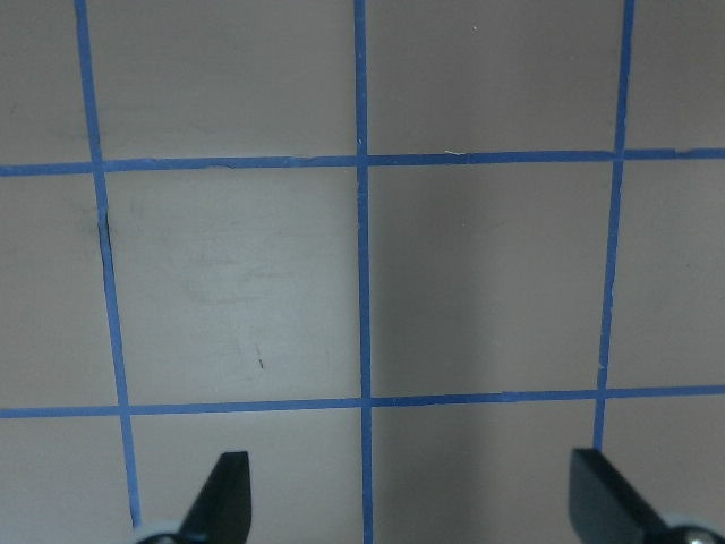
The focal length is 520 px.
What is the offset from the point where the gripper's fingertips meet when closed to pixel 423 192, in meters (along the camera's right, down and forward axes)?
(0.040, -0.132, 0.330)

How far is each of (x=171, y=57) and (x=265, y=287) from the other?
0.221m

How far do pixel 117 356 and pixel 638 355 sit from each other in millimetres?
517

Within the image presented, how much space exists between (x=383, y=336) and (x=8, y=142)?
1.266ft

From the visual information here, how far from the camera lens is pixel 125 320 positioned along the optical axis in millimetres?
503

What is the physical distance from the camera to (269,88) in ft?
1.536

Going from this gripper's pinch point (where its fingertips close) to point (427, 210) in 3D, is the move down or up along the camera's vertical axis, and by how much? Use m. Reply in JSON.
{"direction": "up", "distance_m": 0.116}

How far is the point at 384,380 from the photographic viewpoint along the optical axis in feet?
1.718

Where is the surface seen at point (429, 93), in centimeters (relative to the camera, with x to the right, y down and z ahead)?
(5.6, -16.1, 47.4)

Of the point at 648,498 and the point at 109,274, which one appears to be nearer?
the point at 109,274

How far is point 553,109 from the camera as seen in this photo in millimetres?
480

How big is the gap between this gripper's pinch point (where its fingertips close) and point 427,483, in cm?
42.2

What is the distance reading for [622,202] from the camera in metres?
0.498

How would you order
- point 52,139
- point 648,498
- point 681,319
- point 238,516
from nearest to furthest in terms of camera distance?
point 238,516
point 52,139
point 681,319
point 648,498

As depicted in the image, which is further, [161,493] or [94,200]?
[161,493]

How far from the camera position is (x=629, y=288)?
20.26 inches

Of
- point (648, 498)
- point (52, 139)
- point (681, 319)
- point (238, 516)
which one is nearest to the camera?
point (238, 516)

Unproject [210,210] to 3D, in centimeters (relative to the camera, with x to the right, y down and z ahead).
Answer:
(-14.6, -5.7, 48.7)

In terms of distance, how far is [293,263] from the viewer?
1.636 feet

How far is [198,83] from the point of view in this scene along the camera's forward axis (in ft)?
1.527

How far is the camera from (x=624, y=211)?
500 mm

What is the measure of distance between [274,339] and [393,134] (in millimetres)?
226

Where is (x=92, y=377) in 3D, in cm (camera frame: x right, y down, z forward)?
(-27.0, 10.5, 51.3)

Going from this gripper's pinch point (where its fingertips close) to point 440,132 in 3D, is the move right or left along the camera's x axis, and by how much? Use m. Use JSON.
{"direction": "right", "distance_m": 0.055}

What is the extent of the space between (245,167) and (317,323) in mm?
162

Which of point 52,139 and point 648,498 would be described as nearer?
point 52,139

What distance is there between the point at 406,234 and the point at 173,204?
0.218 meters
